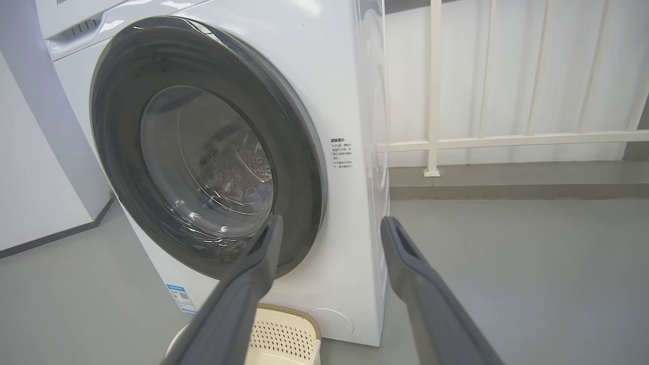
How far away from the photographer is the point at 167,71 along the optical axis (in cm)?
35.6

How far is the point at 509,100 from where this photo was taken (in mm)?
950

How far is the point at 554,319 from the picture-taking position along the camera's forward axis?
0.528 m

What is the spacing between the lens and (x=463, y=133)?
104.9cm

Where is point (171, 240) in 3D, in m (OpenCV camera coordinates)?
(-0.320, 0.121, 0.517)

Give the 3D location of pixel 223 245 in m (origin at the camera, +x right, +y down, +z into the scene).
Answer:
(-0.198, 0.124, 0.489)

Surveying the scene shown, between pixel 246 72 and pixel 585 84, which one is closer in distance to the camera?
pixel 246 72

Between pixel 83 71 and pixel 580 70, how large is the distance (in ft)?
4.715

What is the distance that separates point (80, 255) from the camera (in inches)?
43.55

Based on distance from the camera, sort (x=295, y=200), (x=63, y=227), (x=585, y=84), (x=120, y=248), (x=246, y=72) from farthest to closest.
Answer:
(x=63, y=227)
(x=120, y=248)
(x=585, y=84)
(x=295, y=200)
(x=246, y=72)

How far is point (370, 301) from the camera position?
46.4 cm

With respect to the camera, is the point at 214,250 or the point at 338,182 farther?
the point at 214,250

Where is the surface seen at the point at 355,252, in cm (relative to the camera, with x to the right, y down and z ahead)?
(5.3, 11.9, 42.6)

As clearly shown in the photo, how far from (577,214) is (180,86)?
1268mm

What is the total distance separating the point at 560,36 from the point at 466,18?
326 millimetres

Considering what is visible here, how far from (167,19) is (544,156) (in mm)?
1401

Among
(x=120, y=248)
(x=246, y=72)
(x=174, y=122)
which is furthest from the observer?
(x=120, y=248)

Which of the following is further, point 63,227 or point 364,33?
point 63,227

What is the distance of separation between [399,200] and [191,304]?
89.2 cm

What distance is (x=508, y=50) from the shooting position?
878 millimetres

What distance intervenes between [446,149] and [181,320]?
112.7 cm

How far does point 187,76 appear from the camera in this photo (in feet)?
1.171

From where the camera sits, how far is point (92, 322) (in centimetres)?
73.2
